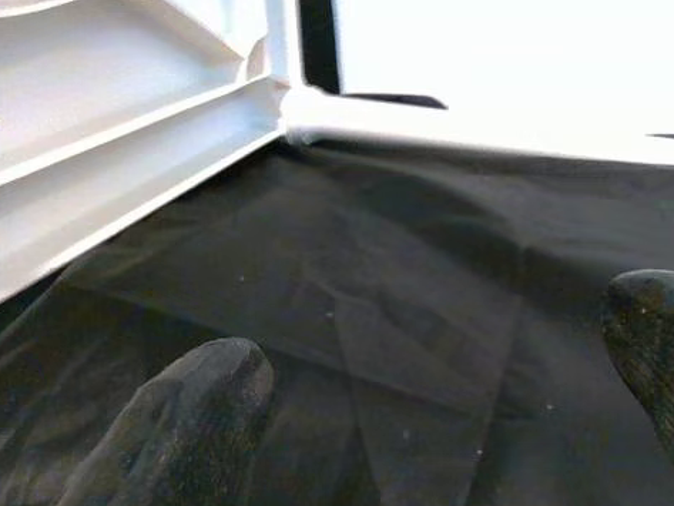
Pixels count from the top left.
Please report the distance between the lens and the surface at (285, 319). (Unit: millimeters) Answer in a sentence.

The distance between the lens and the surface at (285, 319) is 286 mm.

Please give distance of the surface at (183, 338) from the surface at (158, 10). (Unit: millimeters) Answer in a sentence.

The segment joining the surface at (183, 338) and the surface at (158, 10) has a length of 188 mm.

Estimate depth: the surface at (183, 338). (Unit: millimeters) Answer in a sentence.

The camera is separated from the surface at (183, 338) by 270 mm.

